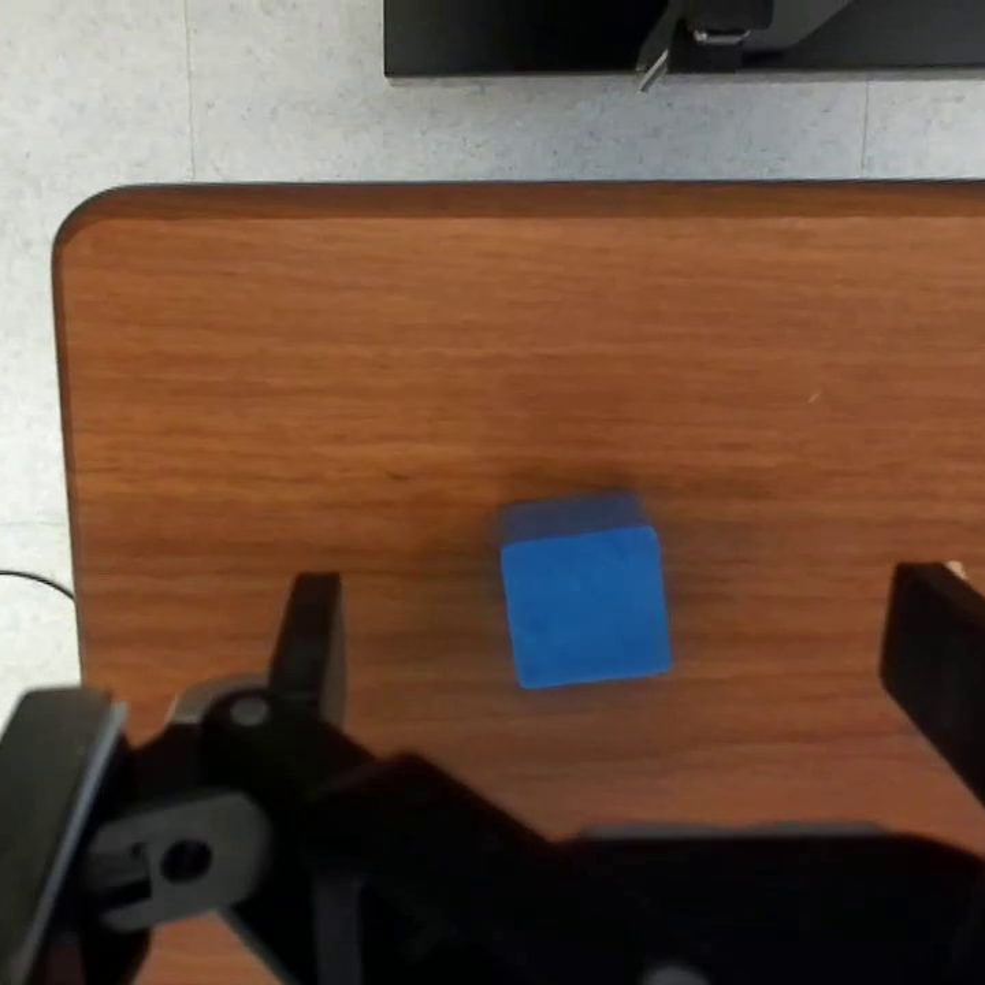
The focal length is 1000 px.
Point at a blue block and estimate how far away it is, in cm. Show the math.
Position in the image: (586, 603)
Endpoints: (506, 597), (661, 581)
Span in the image = √((661 − 506)² + (597 − 581)²) = 156 px
Actual span ≈ 2.6 cm
Distance from the camera = focal length × actual span / span in the image = 1000 × 2.6 / 156 = 16.7 cm
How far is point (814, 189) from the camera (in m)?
0.21
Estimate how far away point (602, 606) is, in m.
0.17
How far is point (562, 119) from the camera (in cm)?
90.9
